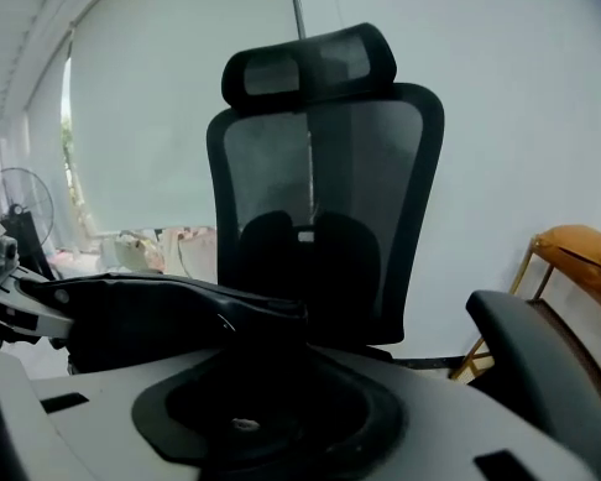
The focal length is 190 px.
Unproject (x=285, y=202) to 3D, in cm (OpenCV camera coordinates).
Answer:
(-3.6, -9.3, 44.8)

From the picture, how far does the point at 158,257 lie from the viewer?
943 mm

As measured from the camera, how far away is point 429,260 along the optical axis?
2.127ft

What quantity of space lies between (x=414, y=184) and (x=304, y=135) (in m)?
0.27

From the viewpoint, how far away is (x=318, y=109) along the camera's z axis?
400 mm

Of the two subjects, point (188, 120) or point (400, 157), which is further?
point (188, 120)

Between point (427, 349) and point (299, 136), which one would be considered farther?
point (427, 349)

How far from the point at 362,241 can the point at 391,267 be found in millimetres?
84

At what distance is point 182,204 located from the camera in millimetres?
870

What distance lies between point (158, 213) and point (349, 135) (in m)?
1.07

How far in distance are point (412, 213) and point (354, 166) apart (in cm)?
15.5

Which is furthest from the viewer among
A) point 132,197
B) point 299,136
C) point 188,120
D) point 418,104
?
point 132,197

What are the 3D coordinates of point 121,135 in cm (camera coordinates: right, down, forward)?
(-104.1, -67.1, 74.7)

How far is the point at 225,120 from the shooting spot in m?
0.45

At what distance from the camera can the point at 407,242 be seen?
0.37 m

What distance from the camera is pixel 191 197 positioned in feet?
2.79

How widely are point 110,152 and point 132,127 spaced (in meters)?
0.29

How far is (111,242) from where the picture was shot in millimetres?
968

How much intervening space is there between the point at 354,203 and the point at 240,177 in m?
0.29

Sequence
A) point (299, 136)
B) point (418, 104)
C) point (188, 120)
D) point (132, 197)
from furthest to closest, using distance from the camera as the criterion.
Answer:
1. point (132, 197)
2. point (188, 120)
3. point (299, 136)
4. point (418, 104)

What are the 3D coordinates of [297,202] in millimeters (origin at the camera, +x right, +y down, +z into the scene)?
(-6, -91, 441)

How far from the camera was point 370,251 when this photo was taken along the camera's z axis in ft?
1.28

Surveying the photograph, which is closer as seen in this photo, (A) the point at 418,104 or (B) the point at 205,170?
(A) the point at 418,104
